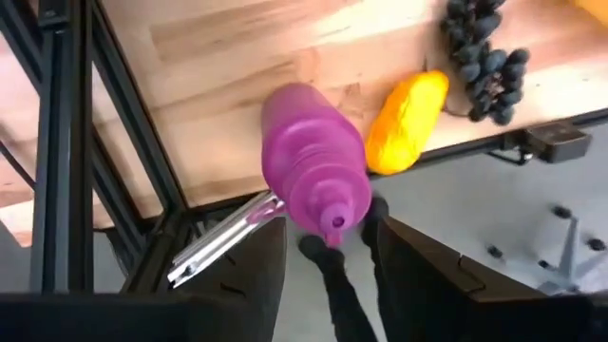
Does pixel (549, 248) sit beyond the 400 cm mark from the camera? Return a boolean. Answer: false
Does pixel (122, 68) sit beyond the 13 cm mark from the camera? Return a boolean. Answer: true
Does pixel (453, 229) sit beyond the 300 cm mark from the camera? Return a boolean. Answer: false
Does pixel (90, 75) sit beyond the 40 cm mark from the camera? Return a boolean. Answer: false
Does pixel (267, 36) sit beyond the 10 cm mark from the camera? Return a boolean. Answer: true
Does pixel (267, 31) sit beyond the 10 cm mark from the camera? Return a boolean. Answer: true
